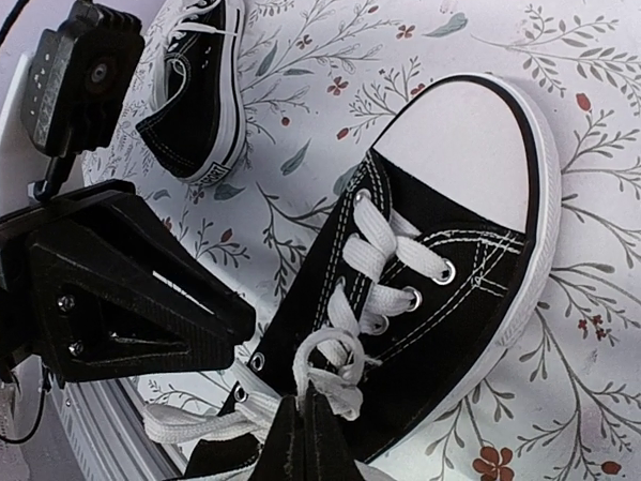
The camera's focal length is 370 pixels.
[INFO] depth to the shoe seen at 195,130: 22.9cm.
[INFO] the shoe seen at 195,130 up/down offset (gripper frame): 4.4cm up.
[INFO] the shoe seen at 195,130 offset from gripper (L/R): 7.0cm to the left.
